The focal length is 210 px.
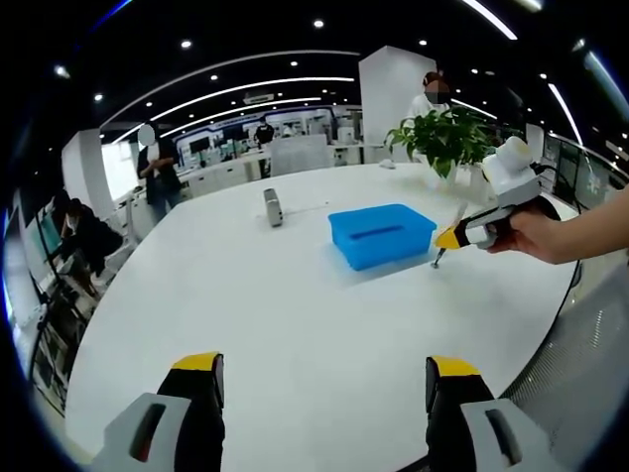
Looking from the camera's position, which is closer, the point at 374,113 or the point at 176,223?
the point at 176,223

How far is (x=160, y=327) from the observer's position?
0.803 feet

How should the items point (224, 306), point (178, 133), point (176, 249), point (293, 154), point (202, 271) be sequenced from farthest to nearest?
point (178, 133)
point (293, 154)
point (176, 249)
point (202, 271)
point (224, 306)

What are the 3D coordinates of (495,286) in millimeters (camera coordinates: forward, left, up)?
(238, -293, -74)

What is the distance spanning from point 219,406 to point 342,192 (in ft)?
2.206

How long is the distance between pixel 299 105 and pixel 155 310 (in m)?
5.360

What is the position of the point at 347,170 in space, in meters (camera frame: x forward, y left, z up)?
(1.035, -0.167, 0.342)

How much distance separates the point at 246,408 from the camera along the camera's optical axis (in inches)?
5.82

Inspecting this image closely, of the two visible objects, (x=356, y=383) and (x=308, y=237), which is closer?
(x=356, y=383)

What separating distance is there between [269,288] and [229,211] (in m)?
0.448

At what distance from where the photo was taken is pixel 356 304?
0.859 feet

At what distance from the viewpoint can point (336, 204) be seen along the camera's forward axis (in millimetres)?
592

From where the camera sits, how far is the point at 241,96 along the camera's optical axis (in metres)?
4.022

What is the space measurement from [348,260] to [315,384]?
0.657ft

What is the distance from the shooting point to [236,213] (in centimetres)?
63.8

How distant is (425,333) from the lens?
7.97 inches

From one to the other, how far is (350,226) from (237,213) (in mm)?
394

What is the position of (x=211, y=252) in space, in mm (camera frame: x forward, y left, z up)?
(436, 234, -33)

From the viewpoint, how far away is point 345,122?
470.1 cm

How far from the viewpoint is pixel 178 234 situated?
1.873 feet

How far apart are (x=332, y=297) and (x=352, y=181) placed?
0.618 meters

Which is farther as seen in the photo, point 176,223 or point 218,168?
point 218,168

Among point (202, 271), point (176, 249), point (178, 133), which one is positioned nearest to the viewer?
point (202, 271)
